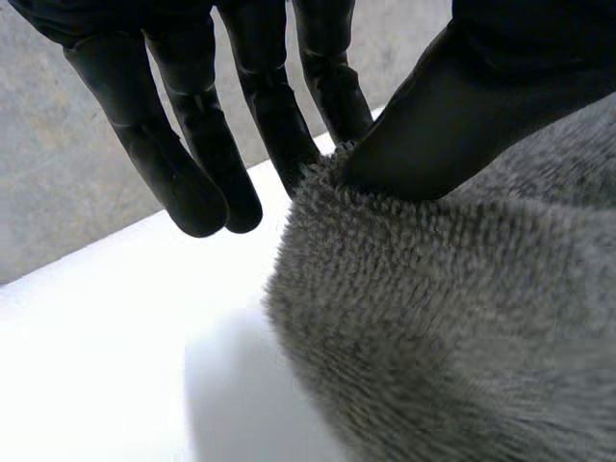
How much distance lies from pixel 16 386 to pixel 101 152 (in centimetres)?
33.3

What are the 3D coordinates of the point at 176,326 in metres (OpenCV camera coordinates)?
(-0.096, 0.067, 0.274)

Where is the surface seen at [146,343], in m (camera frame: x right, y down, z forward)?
(-0.116, 0.078, 0.268)

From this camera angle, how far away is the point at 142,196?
0.55 meters

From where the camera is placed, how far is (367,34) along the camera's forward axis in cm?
61.5

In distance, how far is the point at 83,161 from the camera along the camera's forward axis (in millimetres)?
505

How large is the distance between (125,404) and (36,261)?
40.3cm

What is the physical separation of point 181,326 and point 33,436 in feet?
0.33

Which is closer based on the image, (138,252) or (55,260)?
(138,252)

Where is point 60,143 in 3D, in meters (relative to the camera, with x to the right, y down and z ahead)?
(-0.325, -0.118, 0.489)

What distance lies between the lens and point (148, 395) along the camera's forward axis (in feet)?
0.72

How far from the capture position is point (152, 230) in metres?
0.49

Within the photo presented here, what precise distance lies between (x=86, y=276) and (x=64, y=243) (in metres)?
0.14

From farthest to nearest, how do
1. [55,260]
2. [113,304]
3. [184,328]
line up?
[55,260] > [113,304] > [184,328]

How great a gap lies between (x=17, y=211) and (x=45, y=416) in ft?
1.20

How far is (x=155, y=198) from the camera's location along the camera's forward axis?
1.819 feet

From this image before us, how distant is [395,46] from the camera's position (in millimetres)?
641

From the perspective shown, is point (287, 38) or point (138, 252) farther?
point (287, 38)

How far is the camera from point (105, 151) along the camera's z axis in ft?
1.68

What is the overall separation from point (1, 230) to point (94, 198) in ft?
0.39

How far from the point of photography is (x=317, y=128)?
628 millimetres

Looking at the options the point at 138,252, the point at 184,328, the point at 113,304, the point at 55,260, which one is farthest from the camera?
the point at 55,260

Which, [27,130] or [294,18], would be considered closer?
[27,130]
